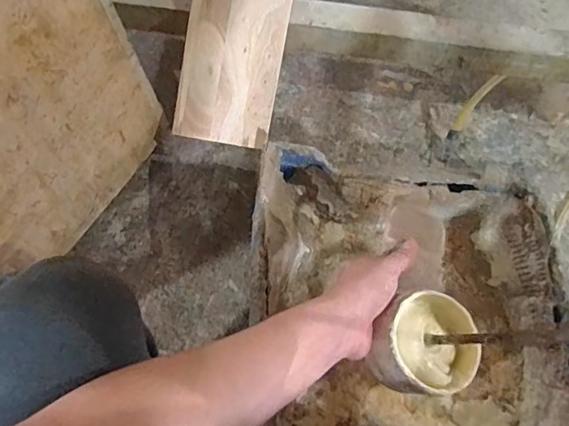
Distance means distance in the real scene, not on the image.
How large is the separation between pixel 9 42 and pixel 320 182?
1.397ft

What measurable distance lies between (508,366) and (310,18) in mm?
517

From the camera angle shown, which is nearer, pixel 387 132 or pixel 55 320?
pixel 55 320

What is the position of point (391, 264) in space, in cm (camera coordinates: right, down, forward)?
(9.0, 4.2, 43.3)

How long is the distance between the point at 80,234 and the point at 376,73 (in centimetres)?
53.5

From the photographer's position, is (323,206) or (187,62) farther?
(323,206)

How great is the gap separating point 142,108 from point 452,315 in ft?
1.432

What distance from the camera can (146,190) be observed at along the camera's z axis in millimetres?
744

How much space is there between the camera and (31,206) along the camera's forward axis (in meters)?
0.531

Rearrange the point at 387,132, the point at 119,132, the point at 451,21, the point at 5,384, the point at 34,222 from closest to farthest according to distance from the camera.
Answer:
the point at 5,384 < the point at 34,222 < the point at 119,132 < the point at 451,21 < the point at 387,132

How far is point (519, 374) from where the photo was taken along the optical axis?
25.60 inches

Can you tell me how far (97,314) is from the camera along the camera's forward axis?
340 millimetres

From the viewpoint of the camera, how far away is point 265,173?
1.970 feet

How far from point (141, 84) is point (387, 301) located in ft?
1.284

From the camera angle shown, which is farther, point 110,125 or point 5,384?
point 110,125

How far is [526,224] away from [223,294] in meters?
0.412

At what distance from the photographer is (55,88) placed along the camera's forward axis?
0.468m

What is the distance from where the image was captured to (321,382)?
25.51 inches

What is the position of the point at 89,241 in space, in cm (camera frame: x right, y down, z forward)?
(-28.0, 4.0, 70.8)

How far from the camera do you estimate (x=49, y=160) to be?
0.518 meters

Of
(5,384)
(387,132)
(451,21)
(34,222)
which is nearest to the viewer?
(5,384)

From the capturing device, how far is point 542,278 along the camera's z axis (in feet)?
2.092

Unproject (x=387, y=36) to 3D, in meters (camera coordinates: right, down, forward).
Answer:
(0.137, -0.238, 0.656)
